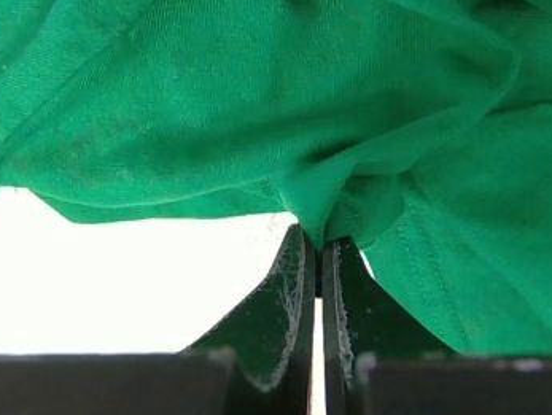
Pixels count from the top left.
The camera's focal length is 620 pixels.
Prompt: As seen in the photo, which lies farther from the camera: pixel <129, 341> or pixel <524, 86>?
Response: pixel <129, 341>

